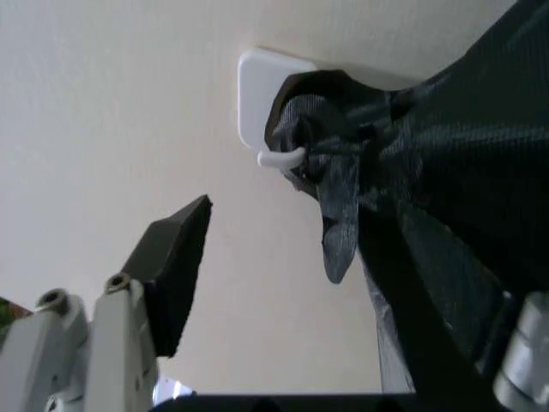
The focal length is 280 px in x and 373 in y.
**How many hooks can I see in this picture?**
There is one hook.

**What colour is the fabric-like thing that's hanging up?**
Black

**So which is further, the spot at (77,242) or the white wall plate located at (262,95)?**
Of the spot at (77,242) and the white wall plate located at (262,95), the more distant from the viewpoint is the spot at (77,242).

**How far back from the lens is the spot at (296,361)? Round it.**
Seen from the camera, the spot at (296,361) lies at a depth of 0.35 m.

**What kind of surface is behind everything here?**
It is a plain, pale surface that looks like a wall.

